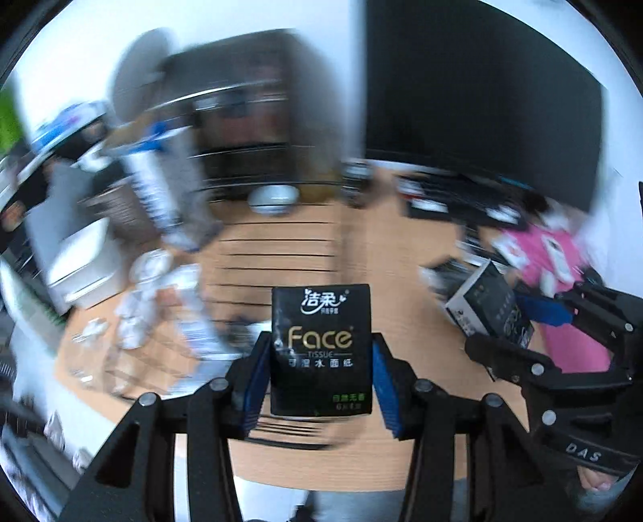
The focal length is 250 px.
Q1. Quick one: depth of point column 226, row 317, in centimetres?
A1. ~30.0 cm

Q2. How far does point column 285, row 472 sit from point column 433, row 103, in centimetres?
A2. ~49.9 cm

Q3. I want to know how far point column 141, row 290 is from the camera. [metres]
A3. ~0.282 m

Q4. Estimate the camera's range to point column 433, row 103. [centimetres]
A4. ~26.5 cm

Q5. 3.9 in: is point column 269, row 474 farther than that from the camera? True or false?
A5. true

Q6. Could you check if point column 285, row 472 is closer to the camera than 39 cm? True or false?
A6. true

